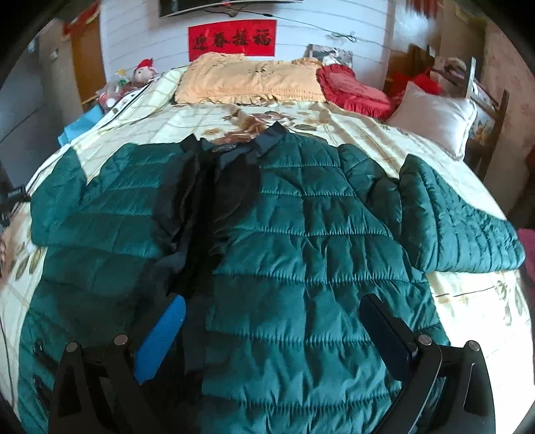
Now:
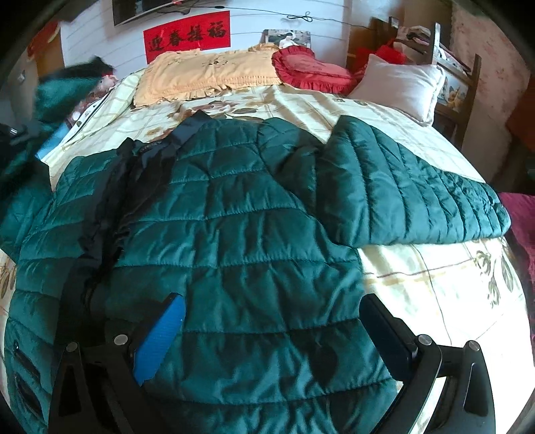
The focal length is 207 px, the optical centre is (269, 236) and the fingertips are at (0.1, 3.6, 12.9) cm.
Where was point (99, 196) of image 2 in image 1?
[173, 191]
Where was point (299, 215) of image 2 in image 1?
[392, 242]
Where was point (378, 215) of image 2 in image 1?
[443, 248]
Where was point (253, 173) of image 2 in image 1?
[348, 198]
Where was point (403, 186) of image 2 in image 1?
[455, 224]
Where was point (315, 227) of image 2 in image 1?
[402, 253]
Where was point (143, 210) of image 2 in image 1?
[239, 217]
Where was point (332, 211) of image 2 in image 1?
[415, 241]
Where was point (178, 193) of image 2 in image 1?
[274, 204]
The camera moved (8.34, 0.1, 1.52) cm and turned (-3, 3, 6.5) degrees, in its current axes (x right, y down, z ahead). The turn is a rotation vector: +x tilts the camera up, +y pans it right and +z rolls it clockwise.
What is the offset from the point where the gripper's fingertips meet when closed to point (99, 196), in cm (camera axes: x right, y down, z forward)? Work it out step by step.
Match in image 1: (173, 191)
Lens distortion: too large to triangulate
Estimated depth ≈ 18.5 cm
Right of the camera ≈ -20.7 cm
Down from the camera ≈ -4.9 cm
From the fingertips = (right, down, depth) - fingertips = (-20.7, -4.9, 18.5) - (0.1, 3.6, 12.9) = (-20.8, -8.5, 5.6) cm
Would the fingertips close on that exact spot? no
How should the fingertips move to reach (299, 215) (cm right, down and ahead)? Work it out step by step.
Match in image 1: (392, 242)
Lens distortion: too large to triangulate
Estimated depth ≈ 16.5 cm
Right of the camera = (x - centre x) · depth / focal length = (299 - 269) · 16.5 / 207 = 2.4 cm
Down from the camera = (y - centre y) · depth / focal length = (215 - 236) · 16.5 / 207 = -1.7 cm
From the fingertips = (right, down, depth) - fingertips = (2.4, -1.7, 16.5) - (0.1, 3.6, 12.9) = (2.3, -5.3, 3.6) cm
Would the fingertips close on that exact spot? no
